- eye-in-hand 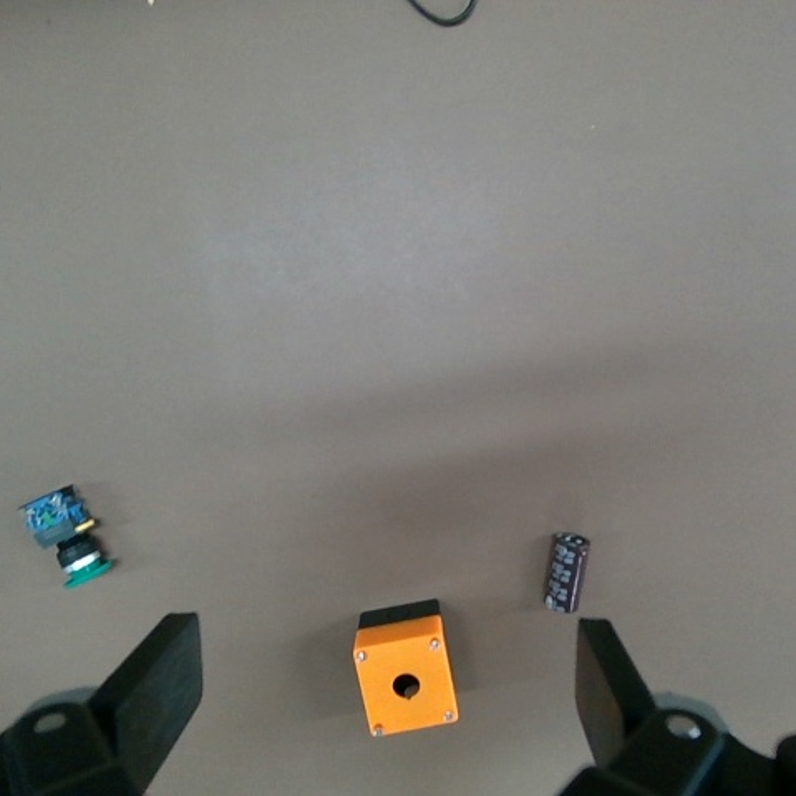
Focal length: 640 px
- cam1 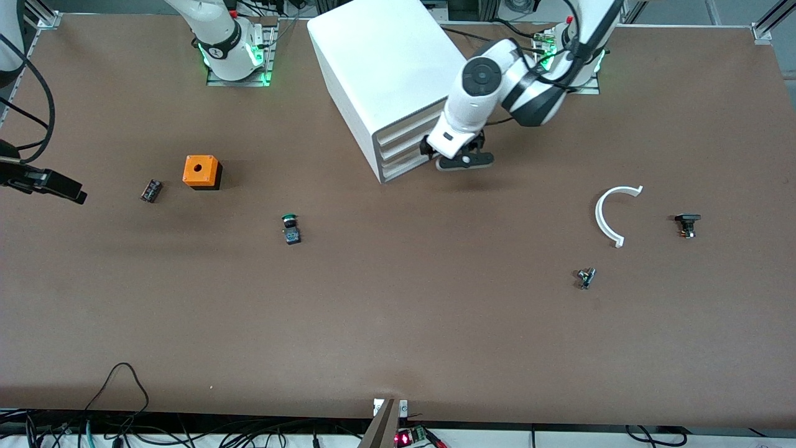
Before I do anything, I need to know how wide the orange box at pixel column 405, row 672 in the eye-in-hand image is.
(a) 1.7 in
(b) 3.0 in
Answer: b
